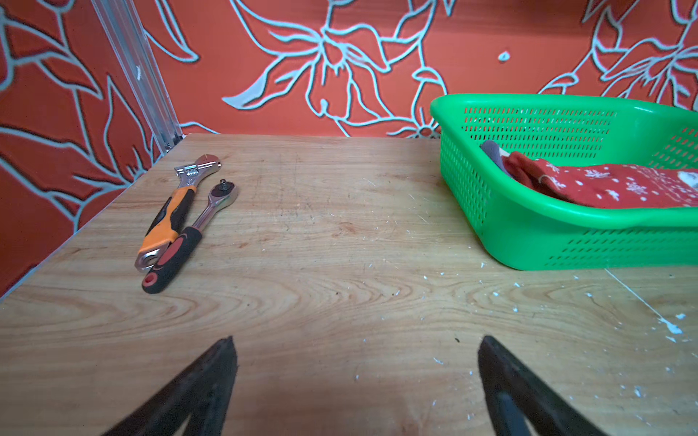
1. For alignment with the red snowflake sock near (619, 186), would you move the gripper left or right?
Right.
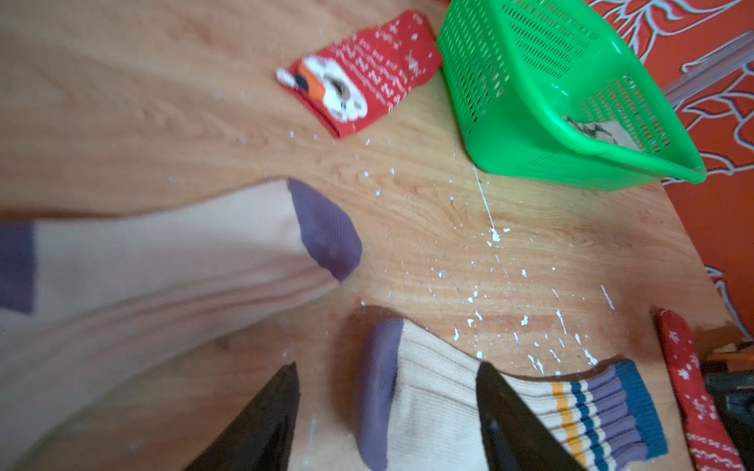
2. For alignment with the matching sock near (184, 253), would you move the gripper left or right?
Left.
